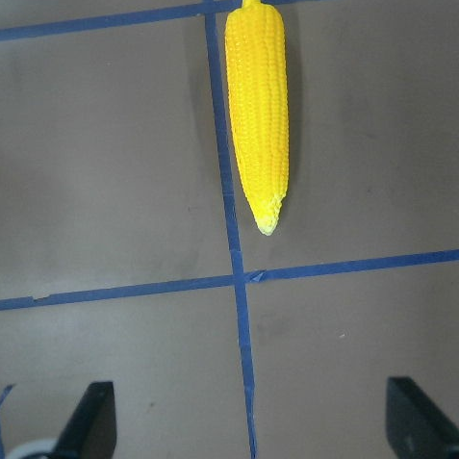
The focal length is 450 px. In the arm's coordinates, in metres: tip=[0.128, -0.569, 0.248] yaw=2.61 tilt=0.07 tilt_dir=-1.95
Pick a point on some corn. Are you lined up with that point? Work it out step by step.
Corn: at (254, 26)
Going straight down, the gripper lands at: (233, 283)
Error right in the image ≈ 0.018 m
Error up in the image ≈ 0.206 m
Image right, in the arm's axes = (cos(yaw), sin(yaw)) = (cos(2.61), sin(2.61)) = (-0.862, 0.507)
Image up, in the arm's axes = (-sin(yaw), cos(yaw)) = (-0.507, -0.862)
Move = error right · image right + error up · image up = 0.018 · (-0.862, 0.507) + 0.206 · (-0.507, -0.862) = (-0.120, -0.168) m
Target = tip + move = (0.128, -0.569) + (-0.120, -0.168) = (0.008, -0.737) m
Length of the move = √((-0.120)² + (-0.168)²) = 0.206 m
Lined up (within 0.02 m)? 0.206 ≥ 0.02, so no
